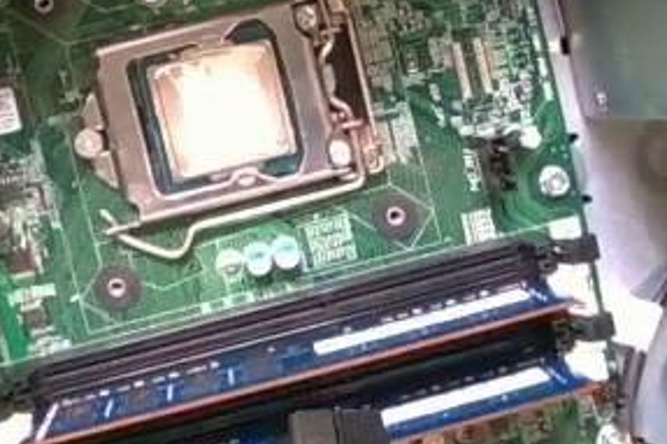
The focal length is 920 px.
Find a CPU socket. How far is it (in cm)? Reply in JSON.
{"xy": [228, 112], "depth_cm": 23.4}
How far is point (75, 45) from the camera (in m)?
0.235
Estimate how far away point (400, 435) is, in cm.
21.7
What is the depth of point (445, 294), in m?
0.239
